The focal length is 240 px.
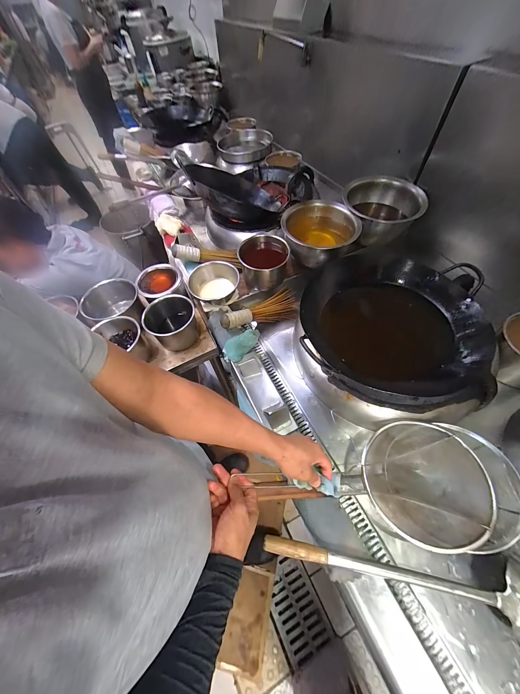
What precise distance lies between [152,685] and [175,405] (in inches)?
11.30

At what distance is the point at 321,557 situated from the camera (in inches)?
17.93

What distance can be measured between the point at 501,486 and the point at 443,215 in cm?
94.1

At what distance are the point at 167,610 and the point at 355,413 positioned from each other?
0.53 m

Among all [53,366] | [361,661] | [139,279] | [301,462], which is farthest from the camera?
[361,661]

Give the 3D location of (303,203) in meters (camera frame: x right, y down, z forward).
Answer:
(0.163, -0.541, 0.889)

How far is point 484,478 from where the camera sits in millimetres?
483

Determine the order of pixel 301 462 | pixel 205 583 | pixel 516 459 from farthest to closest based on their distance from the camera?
pixel 516 459 → pixel 301 462 → pixel 205 583

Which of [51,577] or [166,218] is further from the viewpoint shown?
[166,218]

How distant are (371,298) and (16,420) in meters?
0.79

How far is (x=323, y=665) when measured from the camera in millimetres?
861

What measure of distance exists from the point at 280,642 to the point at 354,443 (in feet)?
3.26

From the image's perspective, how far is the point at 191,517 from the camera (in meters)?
0.31

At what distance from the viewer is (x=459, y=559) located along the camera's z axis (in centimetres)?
50.6

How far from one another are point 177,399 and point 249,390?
30.7 centimetres

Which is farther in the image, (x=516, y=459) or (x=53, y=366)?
(x=516, y=459)

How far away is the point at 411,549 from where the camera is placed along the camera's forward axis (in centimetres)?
52.5

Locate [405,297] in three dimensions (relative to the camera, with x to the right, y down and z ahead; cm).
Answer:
(43.2, -14.7, 70.0)

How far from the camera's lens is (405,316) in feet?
2.31

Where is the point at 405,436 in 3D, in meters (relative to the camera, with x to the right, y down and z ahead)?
(0.344, 0.211, 0.558)

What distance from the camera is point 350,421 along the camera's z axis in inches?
26.11

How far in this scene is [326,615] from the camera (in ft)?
3.14

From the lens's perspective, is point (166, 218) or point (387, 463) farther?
point (166, 218)
